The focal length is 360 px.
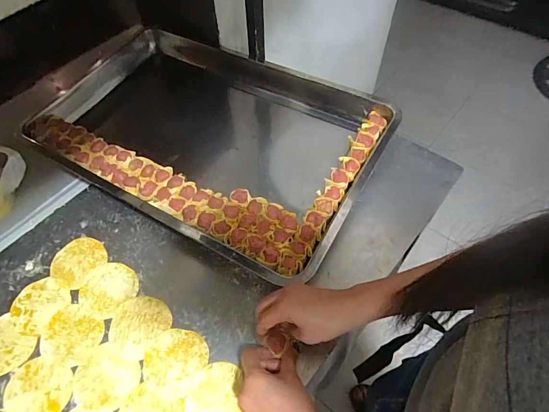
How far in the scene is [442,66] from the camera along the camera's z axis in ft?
6.125

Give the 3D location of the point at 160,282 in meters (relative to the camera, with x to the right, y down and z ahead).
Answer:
(-0.167, 0.112, 0.517)

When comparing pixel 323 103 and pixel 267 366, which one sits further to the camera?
pixel 323 103

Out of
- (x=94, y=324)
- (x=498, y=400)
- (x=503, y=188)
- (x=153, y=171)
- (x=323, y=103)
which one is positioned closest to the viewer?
(x=498, y=400)

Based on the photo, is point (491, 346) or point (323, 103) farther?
point (323, 103)

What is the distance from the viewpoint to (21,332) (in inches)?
18.68

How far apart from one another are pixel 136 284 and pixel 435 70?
73.09 inches

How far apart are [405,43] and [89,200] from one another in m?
1.650

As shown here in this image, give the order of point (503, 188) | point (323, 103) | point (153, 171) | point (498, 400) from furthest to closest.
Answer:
point (503, 188), point (323, 103), point (153, 171), point (498, 400)

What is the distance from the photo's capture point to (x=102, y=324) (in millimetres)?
482

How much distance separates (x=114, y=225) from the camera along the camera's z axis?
57.3cm

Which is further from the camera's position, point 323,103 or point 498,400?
point 323,103

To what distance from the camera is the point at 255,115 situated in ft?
2.380

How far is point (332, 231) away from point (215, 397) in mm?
261

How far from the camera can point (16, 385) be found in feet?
1.429

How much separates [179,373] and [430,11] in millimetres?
1876

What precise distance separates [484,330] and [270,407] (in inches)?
9.44

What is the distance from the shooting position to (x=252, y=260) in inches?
19.11

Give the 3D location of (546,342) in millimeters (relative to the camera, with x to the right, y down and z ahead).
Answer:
(123, 62, 168)

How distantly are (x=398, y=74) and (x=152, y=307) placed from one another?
1.720 metres

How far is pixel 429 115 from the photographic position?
1858 mm

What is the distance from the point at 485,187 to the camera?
179.2 centimetres

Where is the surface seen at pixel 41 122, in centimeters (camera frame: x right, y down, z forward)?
(-42.8, -15.2, 64.6)
